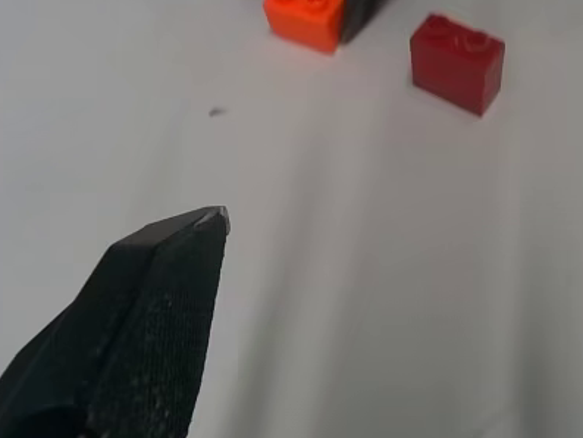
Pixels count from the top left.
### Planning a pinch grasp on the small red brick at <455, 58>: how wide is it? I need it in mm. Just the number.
36

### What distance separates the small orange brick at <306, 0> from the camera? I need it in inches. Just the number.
9.3

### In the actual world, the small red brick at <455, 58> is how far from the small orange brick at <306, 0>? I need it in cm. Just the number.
7.1

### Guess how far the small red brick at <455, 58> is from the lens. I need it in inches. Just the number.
8.1

